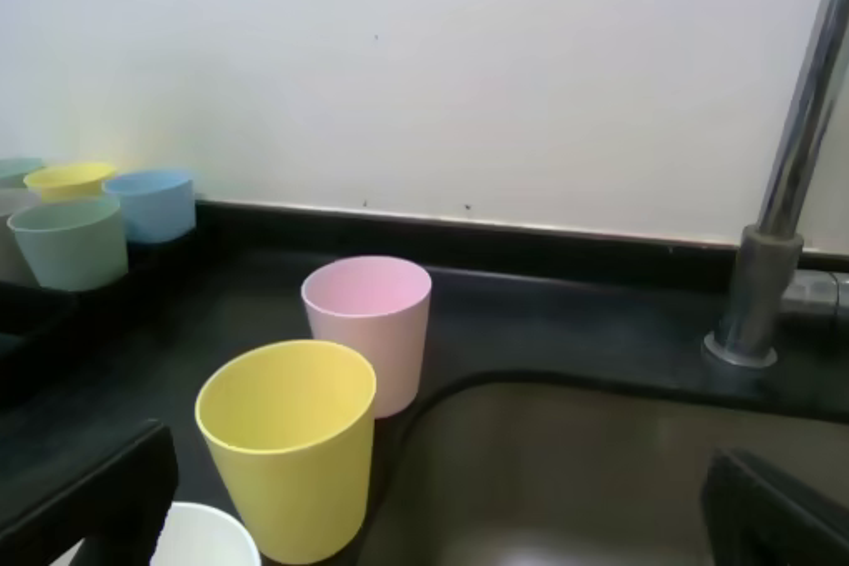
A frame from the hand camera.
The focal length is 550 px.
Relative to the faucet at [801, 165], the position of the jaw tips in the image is lower.
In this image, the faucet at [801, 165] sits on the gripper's right.
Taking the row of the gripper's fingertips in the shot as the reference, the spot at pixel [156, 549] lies below it.
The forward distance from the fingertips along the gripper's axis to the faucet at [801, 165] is 26.5 centimeters.
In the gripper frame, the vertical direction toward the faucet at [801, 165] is down.
